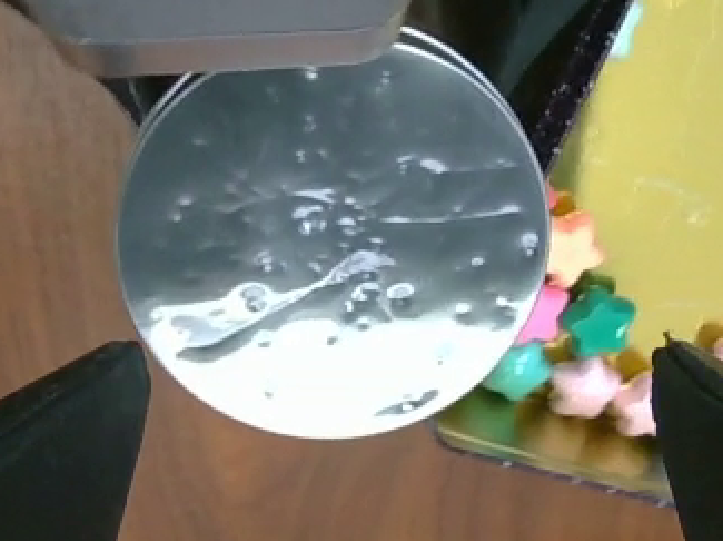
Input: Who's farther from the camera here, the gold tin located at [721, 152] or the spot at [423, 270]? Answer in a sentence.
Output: As for the gold tin located at [721, 152] and the spot at [423, 270], the farther away is the gold tin located at [721, 152].
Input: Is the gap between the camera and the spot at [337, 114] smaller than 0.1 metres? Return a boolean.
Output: false
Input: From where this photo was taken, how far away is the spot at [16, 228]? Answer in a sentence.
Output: The spot at [16, 228] sits 0.266 metres from the camera.
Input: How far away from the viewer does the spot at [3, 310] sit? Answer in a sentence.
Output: The spot at [3, 310] lies at roughly 0.276 metres from the camera.
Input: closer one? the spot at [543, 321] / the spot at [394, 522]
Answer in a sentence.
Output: Out of the spot at [543, 321] and the spot at [394, 522], closest to the camera is the spot at [543, 321].
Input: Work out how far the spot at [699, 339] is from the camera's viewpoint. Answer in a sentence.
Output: Seen from the camera, the spot at [699, 339] lies at a depth of 0.297 metres.
